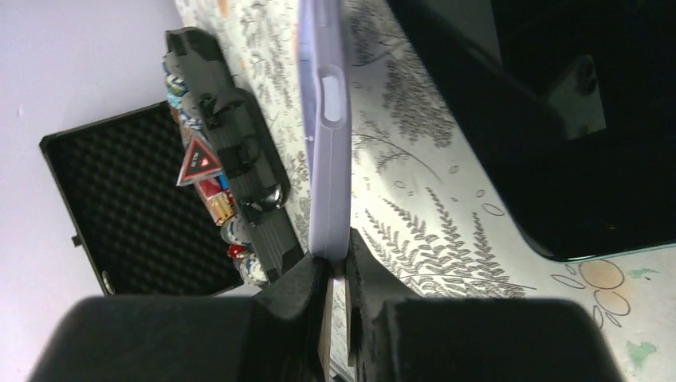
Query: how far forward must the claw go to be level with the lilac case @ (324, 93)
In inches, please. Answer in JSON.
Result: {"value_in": 0.8}
